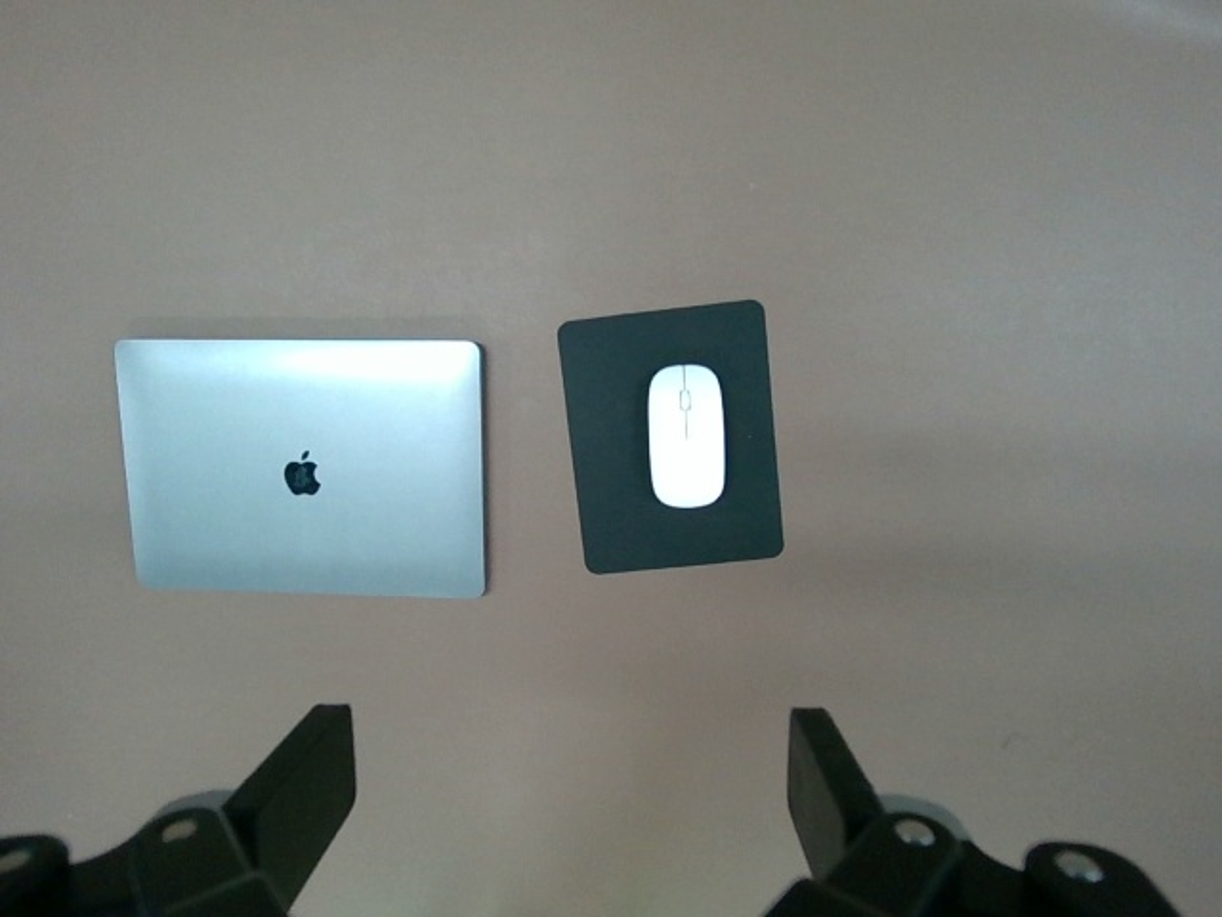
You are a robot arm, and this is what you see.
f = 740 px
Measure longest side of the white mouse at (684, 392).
~11.1 centimeters
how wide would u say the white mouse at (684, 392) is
~5.8 centimeters
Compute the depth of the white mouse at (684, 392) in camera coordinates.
~57.4 centimeters
